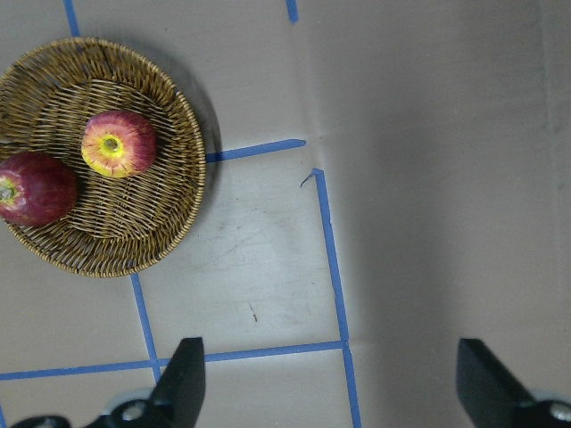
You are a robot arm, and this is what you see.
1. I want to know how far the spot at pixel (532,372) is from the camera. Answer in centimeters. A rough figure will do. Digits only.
47
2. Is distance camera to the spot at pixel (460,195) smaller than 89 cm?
yes
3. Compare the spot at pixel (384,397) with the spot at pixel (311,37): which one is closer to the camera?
spot at pixel (311,37)
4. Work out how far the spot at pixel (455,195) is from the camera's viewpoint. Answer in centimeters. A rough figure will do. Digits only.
44
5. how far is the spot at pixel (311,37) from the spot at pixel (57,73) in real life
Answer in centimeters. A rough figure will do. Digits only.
27
